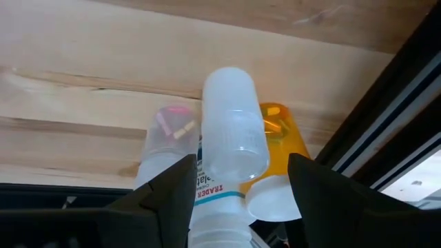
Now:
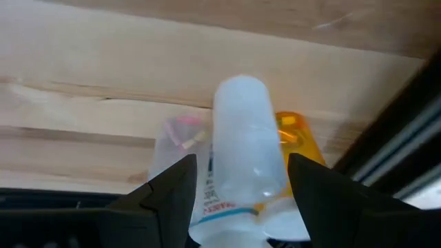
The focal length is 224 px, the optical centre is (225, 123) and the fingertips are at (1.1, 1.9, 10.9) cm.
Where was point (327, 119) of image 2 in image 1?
[309, 110]
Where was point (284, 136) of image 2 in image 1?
[270, 125]
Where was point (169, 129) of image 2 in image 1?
[161, 119]
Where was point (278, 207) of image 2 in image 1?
[263, 186]
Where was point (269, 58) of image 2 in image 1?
[254, 50]
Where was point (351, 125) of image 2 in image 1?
[331, 117]
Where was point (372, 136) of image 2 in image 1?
[350, 127]
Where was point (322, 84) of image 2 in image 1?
[303, 76]
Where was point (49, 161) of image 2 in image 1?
[40, 154]
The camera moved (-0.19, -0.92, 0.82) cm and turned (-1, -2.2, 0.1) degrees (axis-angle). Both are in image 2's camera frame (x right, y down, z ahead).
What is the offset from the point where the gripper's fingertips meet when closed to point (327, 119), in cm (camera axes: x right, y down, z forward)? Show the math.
Same point in image 1: (309, 110)
Lens distortion: small
Without the rotation = (309, 110) rotated by (1, 2.2, -0.1) degrees = (319, 106)
Disparity in y = 106 - 119 = -13 px
Pixels from centre = 106 - 123 = -17 px
Depth = (focal length · move down - pixels from centre · move ahead) / disparity = (224 · (-0.92) - (-17) · 0.82) / (-13) = (-206.08 - (-13.94)) / (-13) = -192.14 / (-13) = 14.8 cm
Right of the camera = (x - centre x) · depth / focal length = (327 - 225) · 14.8 / 224 = 6.7 cm
Down from the camera = (y - centre y) · depth / focal length = (119 - 123) · 14.8 / 224 = -0.3 cm
From the fingertips = (right, down, depth) - fingertips = (6.7, -0.3, 14.8) - (1.1, 1.9, 10.9) = (5.6, -2.2, 3.9) cm
Would closing now pinch that exact spot? no
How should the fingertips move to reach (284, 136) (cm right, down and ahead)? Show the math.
Same point in image 1: (270, 125)
Lens distortion: small
Without the rotation = (270, 125) rotated by (1, 2.2, -0.1) degrees = (279, 121)
Disparity in y = 121 - 136 = -15 px
Pixels from centre = 121 - 123 = -2 px
Depth = (focal length · move down - pixels from centre · move ahead) / disparity = (224 · (-0.92) - (-2) · 0.82) / (-15) = (-206.08 - (-1.64)) / (-15) = -204.44 / (-15) = 13.6 cm
Right of the camera = (x - centre x) · depth / focal length = (284 - 225) · 13.6 / 224 = 3.6 cm
Down from the camera = (y - centre y) · depth / focal length = (136 - 123) · 13.6 / 224 = 0.8 cm
From the fingertips = (right, down, depth) - fingertips = (3.6, 0.8, 13.6) - (1.1, 1.9, 10.9) = (2.5, -1.1, 2.7) cm
Would closing now pinch that exact spot? no
